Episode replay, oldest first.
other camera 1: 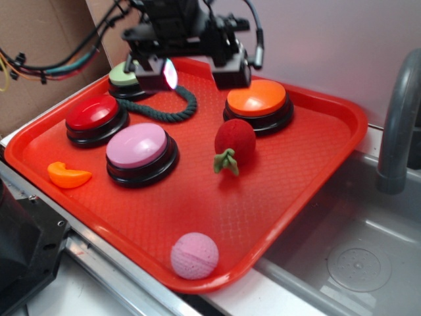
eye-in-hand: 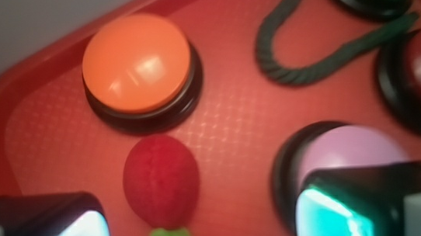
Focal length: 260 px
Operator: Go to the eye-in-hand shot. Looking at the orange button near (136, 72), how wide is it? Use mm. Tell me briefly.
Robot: About 69 mm.
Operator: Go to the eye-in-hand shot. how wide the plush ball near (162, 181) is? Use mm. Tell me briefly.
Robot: Close to 43 mm.
